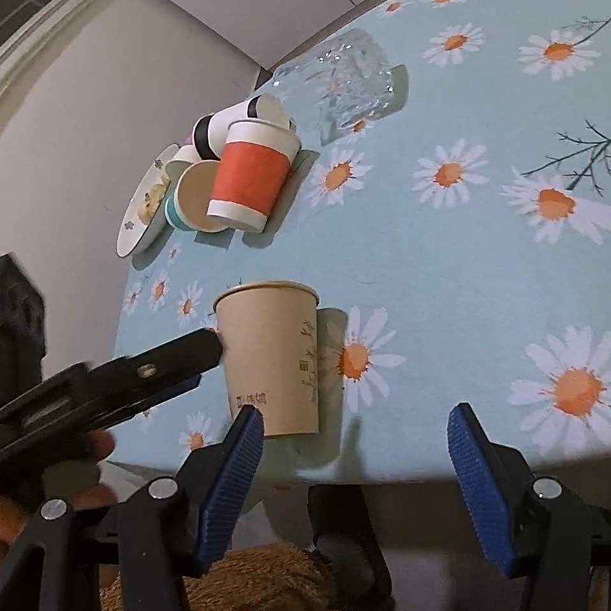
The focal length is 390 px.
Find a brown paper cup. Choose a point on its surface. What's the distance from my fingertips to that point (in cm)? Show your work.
Where the fingertips would meet: pixel (355, 426), depth ≈ 12.9 cm
Brown paper cup: pixel (266, 321), depth ≈ 21.9 cm
Ahead = object depth − fingertip depth = 21.9 − 12.9 = 9.0 cm
Right of the fingertips ≈ -5.0 cm
Down from the fingertips ≈ -3.5 cm
Total distance = √(ahead² + right² + down²) = √(9.0² + (-5.0)² + (-3.5)²) = 10.9 cm
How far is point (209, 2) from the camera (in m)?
1.10
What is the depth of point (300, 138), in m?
0.37
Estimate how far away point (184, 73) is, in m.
1.12
